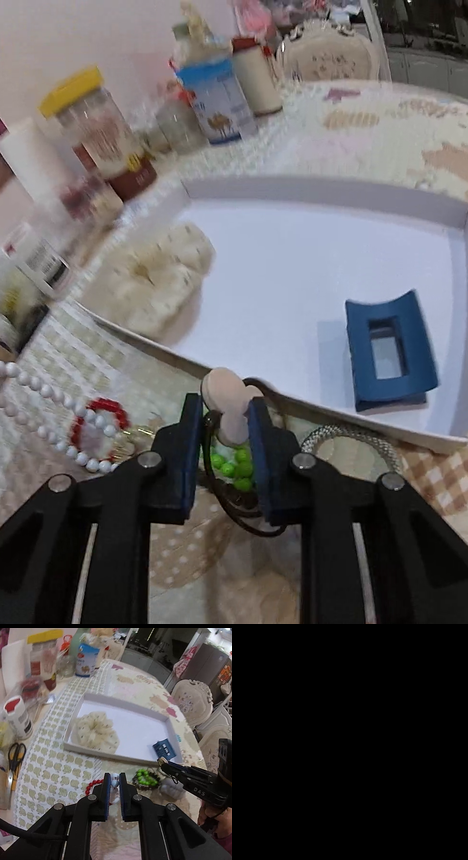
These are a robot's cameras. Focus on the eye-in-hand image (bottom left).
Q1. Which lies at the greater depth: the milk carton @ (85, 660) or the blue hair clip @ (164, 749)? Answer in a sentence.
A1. The milk carton is more distant.

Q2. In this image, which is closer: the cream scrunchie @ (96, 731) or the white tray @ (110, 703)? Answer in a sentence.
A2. The cream scrunchie is nearer.

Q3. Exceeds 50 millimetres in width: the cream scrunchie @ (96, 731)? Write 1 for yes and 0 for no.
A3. 1

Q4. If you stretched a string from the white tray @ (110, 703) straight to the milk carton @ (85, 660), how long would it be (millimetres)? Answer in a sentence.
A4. It comes to 264 millimetres.

